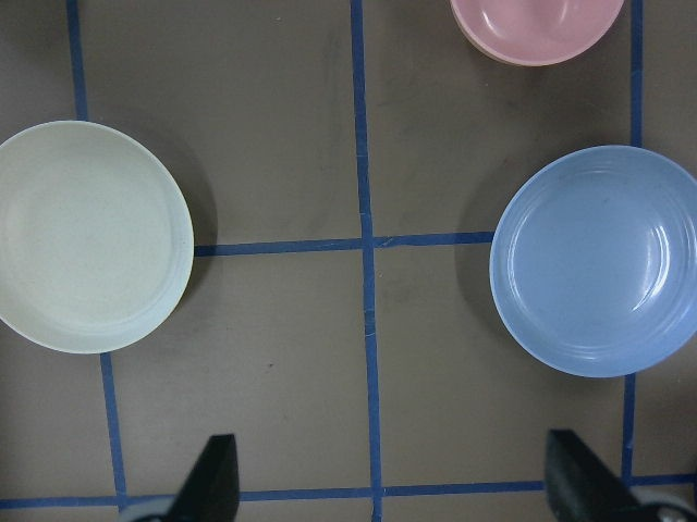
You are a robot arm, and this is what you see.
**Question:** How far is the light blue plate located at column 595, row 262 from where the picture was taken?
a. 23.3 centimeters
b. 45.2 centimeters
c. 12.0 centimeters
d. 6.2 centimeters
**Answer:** b.

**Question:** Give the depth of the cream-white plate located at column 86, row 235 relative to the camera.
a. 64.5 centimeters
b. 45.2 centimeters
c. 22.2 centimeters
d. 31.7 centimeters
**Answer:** b.

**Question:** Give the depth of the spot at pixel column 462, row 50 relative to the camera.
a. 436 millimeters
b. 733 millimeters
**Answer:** a.

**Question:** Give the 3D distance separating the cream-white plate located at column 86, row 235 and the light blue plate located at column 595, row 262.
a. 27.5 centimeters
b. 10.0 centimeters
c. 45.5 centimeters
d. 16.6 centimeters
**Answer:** c.

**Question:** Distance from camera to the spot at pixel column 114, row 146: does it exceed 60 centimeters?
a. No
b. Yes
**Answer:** a.

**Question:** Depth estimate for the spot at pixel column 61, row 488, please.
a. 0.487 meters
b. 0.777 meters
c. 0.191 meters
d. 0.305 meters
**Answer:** a.

